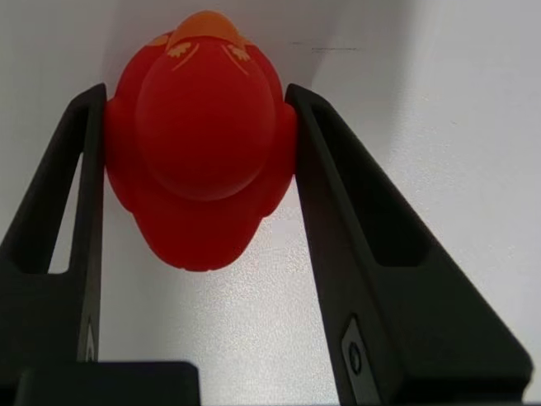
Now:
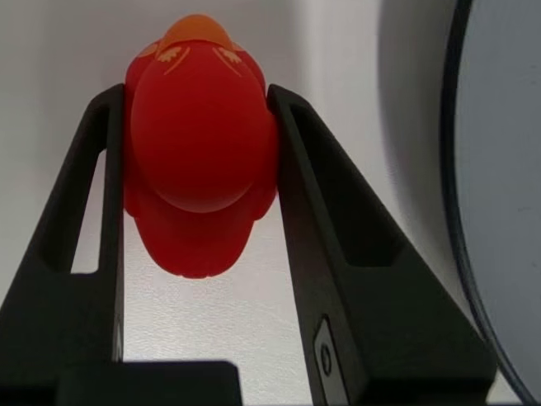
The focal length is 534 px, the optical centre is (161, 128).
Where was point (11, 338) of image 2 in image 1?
on the gripper
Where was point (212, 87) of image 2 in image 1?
moved
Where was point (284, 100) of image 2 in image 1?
on the gripper
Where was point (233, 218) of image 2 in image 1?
on the gripper
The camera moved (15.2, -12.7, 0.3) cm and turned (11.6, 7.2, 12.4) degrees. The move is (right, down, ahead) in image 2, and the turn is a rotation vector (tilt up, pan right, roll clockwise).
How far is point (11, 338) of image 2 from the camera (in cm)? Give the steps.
Match in image 1: it moves with the camera, so can't triangulate
Estimated depth ≈ 6.6 cm
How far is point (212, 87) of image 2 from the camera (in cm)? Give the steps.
Match in image 1: it moved, so can't triangulate
Estimated depth ≈ 9.9 cm
